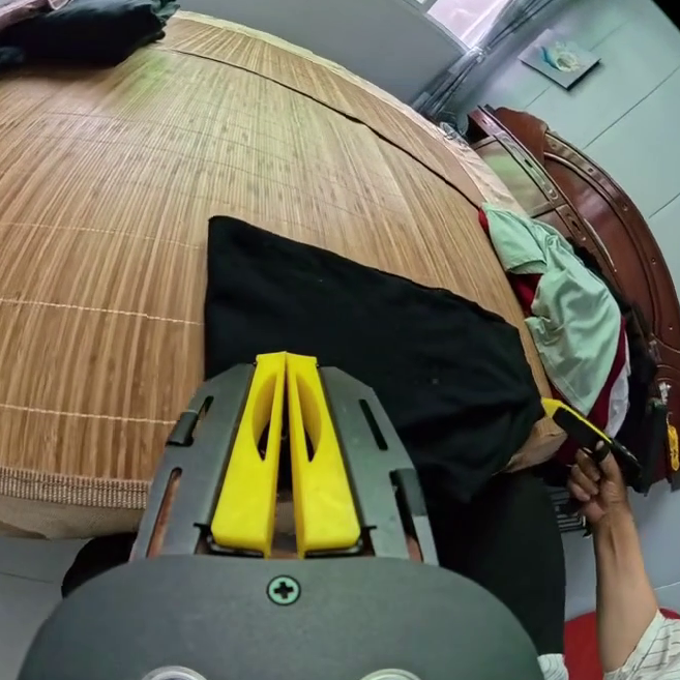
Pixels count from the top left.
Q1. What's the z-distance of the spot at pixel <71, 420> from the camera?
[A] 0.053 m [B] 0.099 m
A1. B

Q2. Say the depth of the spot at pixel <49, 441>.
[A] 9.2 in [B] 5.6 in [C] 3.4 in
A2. C

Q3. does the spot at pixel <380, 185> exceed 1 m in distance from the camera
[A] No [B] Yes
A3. A

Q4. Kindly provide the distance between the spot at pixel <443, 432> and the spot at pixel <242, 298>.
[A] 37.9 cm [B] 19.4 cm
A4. B

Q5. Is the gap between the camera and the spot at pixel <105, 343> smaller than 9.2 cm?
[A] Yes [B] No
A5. B

